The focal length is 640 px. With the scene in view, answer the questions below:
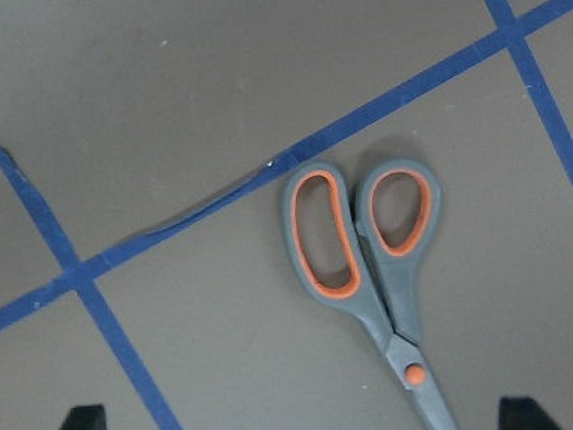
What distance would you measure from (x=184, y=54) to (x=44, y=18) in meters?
0.065

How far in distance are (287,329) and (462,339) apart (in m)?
0.090

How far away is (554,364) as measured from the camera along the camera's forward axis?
0.342 m

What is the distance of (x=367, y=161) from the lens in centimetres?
31.2

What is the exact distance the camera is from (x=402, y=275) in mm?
314

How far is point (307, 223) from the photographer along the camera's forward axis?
1.029 ft

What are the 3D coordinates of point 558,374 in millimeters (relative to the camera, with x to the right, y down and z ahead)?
(139, 82, 343)

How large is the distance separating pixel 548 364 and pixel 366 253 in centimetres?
11.4

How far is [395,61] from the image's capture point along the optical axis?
1.003 ft

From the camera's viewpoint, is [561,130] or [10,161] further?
[561,130]

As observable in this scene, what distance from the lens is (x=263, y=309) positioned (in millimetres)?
318

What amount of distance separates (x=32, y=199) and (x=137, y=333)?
0.082 meters

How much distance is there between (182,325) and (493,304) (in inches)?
6.15

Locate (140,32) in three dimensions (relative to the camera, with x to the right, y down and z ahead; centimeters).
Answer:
(-6.7, -8.4, 28.9)

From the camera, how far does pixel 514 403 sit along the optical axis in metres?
0.144

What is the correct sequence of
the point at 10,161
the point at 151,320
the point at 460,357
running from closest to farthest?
the point at 10,161 → the point at 151,320 → the point at 460,357

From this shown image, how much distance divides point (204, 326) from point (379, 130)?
0.420ft

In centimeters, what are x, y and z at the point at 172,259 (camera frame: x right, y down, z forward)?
(-5.5, 2.1, 30.8)

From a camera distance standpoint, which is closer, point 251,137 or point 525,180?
point 251,137

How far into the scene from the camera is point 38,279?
30.2 centimetres

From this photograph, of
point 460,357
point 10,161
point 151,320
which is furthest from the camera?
point 460,357

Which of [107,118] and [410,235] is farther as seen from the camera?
[410,235]

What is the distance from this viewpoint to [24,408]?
0.311 meters
